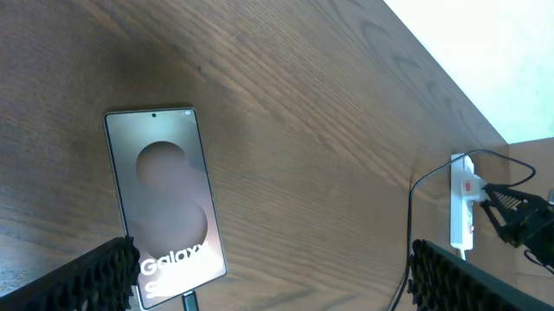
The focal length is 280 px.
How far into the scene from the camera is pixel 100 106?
0.229 meters

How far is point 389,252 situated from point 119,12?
1.542ft

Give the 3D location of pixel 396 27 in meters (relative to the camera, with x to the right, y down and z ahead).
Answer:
(0.235, -0.260, 0.562)

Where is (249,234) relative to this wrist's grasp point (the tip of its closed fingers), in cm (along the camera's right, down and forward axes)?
(-3.0, 4.9, 20.2)

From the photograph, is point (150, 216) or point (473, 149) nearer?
point (150, 216)

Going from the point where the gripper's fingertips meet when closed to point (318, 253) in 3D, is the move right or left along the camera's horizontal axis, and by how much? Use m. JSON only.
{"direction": "right", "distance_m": 0.051}

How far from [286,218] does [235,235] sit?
0.068 metres

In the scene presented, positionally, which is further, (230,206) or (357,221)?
(357,221)

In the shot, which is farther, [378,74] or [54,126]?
[378,74]

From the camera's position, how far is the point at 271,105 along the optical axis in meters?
0.338

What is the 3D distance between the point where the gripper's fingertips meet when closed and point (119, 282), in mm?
50

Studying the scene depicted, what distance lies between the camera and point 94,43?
0.232 m

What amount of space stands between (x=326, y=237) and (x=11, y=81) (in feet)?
1.121

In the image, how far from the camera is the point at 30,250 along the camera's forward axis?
19.2 cm

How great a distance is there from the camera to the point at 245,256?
0.956 ft

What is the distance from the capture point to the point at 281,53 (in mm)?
359

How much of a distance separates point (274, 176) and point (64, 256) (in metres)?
0.202

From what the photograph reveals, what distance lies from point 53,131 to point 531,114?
1.056 metres

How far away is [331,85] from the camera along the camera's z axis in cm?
41.1

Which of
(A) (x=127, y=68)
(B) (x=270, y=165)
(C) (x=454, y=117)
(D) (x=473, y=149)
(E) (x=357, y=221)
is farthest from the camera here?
(D) (x=473, y=149)

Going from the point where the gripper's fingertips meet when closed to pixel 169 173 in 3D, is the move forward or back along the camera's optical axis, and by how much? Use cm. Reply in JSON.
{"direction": "forward", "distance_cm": 14.9}

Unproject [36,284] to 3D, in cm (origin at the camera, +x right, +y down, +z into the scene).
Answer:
(-5.4, 2.9, 6.2)

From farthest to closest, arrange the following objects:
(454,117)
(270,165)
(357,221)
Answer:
(454,117)
(357,221)
(270,165)

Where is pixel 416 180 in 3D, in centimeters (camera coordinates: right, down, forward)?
(26.0, 4.6, 53.0)

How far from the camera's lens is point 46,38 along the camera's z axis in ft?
0.697

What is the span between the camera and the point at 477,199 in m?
0.581

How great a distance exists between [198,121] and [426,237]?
0.471m
